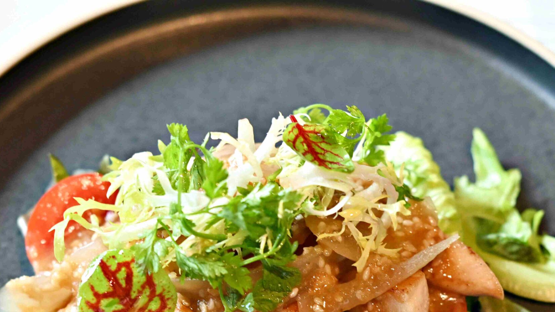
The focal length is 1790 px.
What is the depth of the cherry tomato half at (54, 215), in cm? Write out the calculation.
Edge pixels: (110, 183), (31, 265)
Real size ≈ 3.2 cm
Apparent size = √((110 - 31)² + (265 - 183)²) = 114 px
Depth = focal length × real size / apparent size = 1790 × 3.2 / 114 = 50.2 cm
